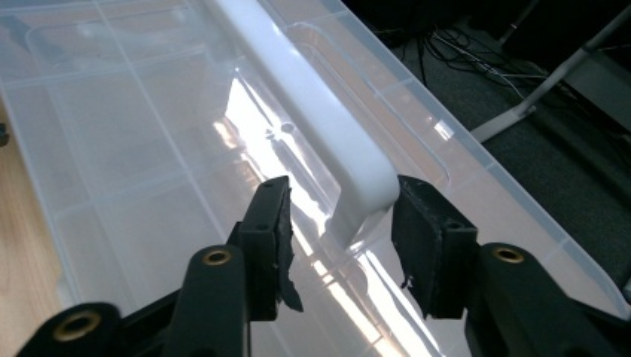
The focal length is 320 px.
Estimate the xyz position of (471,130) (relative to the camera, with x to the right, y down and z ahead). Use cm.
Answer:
(69.8, -21.6, 144.0)

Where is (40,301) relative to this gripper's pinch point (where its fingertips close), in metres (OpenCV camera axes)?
(-0.212, 0.085, 0.126)

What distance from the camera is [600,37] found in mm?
1157

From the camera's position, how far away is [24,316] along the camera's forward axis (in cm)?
23.3

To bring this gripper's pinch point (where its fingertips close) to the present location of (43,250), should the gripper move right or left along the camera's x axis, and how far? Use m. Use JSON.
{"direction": "left", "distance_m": 0.225}

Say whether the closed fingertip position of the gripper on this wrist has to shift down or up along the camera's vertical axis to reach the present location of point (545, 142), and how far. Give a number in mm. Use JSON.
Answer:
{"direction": "up", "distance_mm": 177}

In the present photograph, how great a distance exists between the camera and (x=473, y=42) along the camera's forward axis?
179.5 centimetres

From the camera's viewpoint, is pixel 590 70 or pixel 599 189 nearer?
pixel 590 70

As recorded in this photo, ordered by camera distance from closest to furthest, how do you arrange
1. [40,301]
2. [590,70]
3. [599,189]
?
[40,301] → [590,70] → [599,189]

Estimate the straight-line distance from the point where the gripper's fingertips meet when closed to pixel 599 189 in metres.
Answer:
1.799

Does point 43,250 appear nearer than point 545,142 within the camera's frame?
Yes

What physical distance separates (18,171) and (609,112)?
5.785 ft

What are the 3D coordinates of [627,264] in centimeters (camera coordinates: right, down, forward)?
(120.4, 33.0, 124.1)

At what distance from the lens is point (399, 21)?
4.886 ft

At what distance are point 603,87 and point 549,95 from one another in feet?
1.524

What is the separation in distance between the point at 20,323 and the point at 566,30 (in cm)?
212.4

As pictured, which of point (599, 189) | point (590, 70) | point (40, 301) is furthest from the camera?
point (599, 189)

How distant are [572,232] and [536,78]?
85.6 cm

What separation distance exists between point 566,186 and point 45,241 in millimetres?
1720

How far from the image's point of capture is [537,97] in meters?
1.410

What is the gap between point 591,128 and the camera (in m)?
1.619

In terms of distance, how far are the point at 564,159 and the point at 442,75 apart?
67.7 cm

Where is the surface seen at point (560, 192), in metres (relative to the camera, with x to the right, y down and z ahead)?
(1.041, 0.060, 1.361)

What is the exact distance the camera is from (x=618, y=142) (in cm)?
158.3

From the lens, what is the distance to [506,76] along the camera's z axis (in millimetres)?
1675

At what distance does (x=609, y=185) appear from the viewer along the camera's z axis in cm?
143.7
